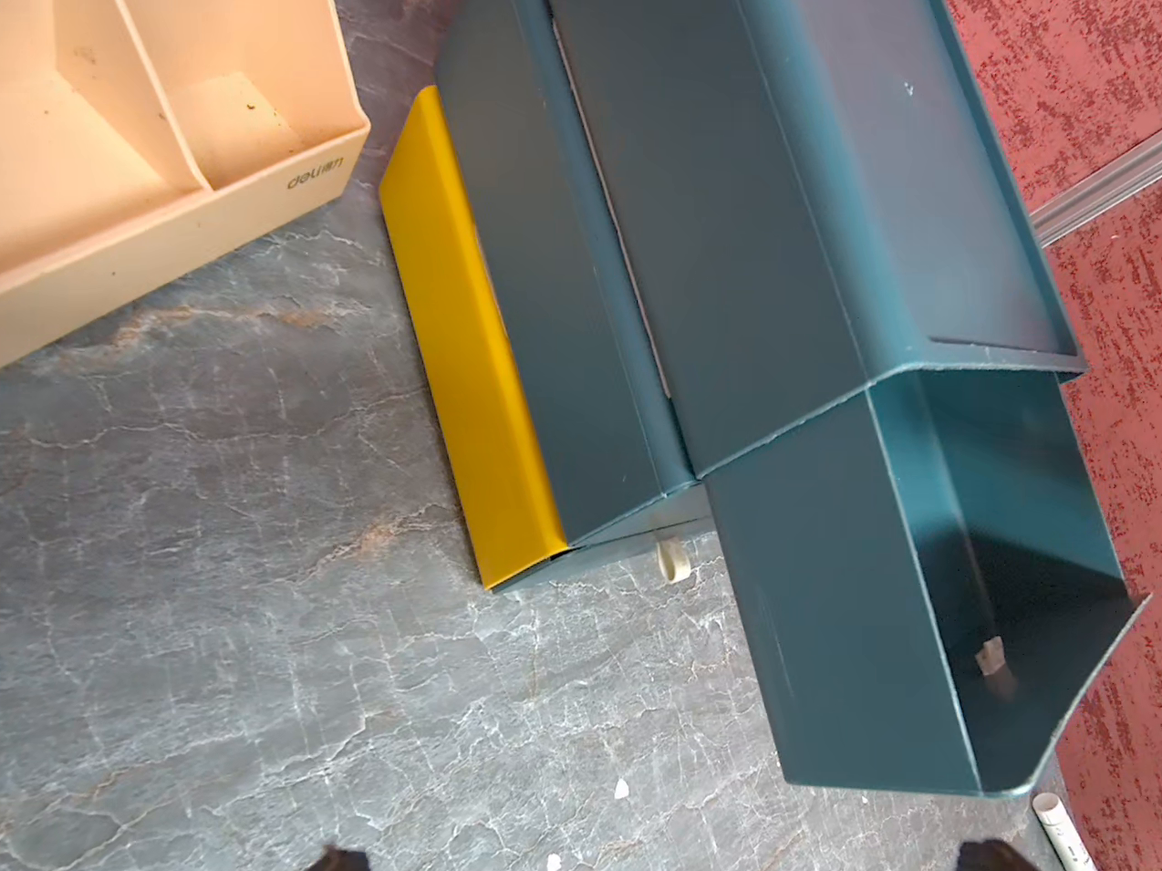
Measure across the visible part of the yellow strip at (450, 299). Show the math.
True size ≈ 19.2 cm
Edge pixels: (403, 130), (526, 568)
Apparent size = √((526 − 403)² + (568 − 130)²) = 455 px
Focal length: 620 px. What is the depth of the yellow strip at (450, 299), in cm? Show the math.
Depth = focal length × true size / apparent size = 620 × 19.2 / 455 = 26.2 cm
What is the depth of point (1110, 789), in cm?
70.8
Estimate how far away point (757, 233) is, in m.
0.159
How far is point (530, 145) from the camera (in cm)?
21.8
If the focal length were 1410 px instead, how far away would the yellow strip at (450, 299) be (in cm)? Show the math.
Depth = focal length × true size / apparent size = 1410 × 19.2 / 455 = 59.5 cm
